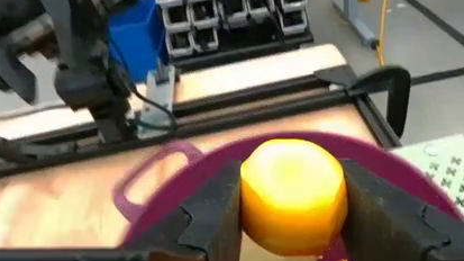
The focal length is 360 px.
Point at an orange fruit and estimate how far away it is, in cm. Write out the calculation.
Location: (292, 172)
Edge pixels: (293, 140), (293, 255)
Size in pixels = 255 - 140 = 115 px
Real size ≈ 2.9 cm
Depth = focal length * real size / size in pixels = 360 * 2.9 / 115 = 9.1 cm
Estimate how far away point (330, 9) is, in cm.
274.8
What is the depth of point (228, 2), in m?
2.179
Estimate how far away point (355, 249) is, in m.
0.086
